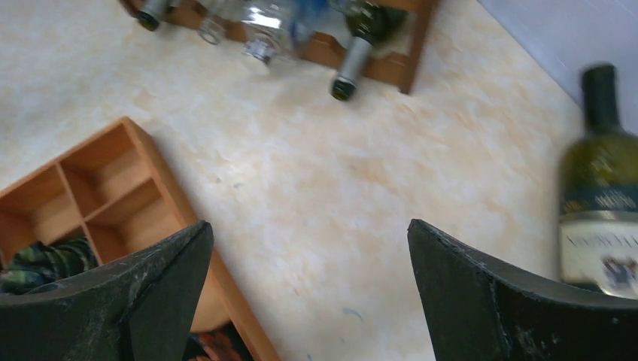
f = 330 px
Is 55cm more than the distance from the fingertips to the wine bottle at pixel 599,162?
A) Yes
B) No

A) Yes

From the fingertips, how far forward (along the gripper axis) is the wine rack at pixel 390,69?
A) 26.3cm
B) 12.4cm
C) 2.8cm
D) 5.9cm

A) 26.3cm

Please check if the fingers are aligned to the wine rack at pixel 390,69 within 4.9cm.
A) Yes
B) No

B) No

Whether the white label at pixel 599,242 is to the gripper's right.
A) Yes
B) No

A) Yes

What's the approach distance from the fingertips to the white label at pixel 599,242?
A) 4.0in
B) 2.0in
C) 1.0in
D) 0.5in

B) 2.0in

